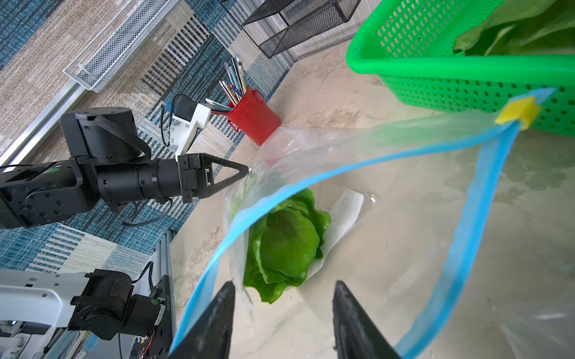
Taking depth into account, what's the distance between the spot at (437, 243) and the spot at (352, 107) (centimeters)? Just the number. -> 25.2
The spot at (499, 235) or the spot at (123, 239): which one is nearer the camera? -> spot at (499, 235)
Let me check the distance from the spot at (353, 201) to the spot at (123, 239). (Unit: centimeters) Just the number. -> 73.3
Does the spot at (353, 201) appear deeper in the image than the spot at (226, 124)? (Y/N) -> N
